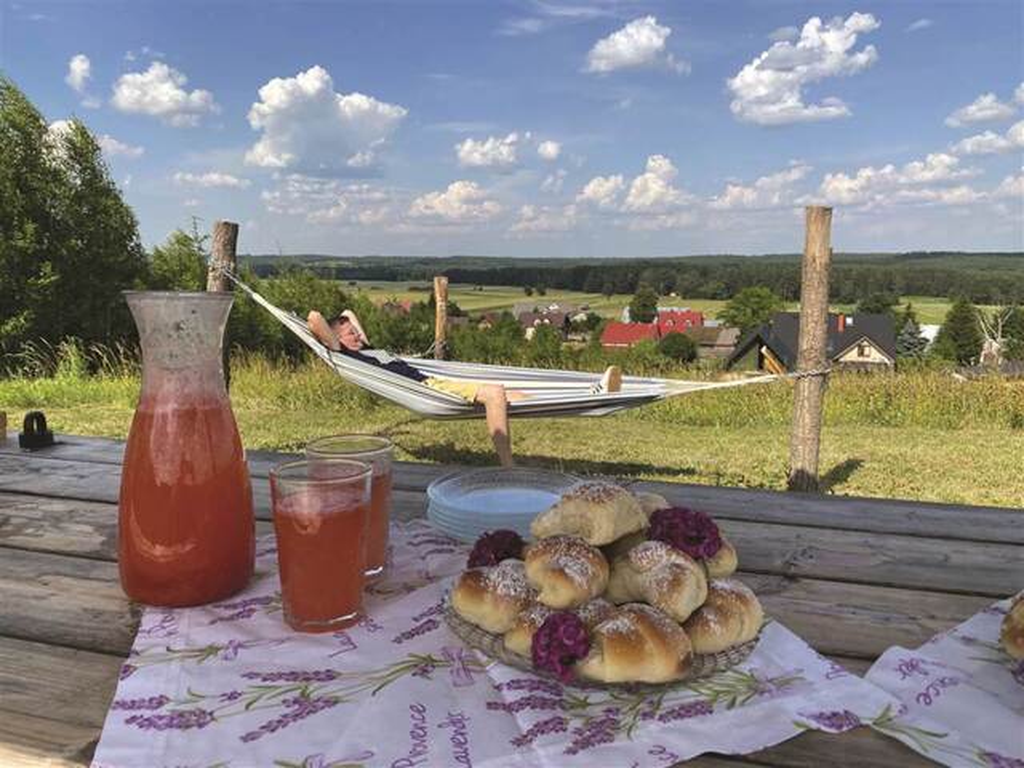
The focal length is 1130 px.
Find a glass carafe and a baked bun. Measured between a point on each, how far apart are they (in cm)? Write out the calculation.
Glass carafe: at (183, 461), depth ≈ 98.1 cm
Baked bun: at (637, 648), depth ≈ 82.4 cm
Difference in the image plane ≈ 39.8 cm
Depth difference = 98.1 − 82.4 = 15.7 cm
Distance = √(difference in the image plane² + depth difference²) = √(39.8² + 15.7²) = 42.8 cm
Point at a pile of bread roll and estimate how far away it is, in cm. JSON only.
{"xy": [612, 588], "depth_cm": 90.6}
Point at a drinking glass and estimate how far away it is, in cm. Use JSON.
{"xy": [320, 540], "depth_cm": 94.0}
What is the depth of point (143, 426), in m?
0.990
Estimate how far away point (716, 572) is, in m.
0.928
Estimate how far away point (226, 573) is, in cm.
102.3
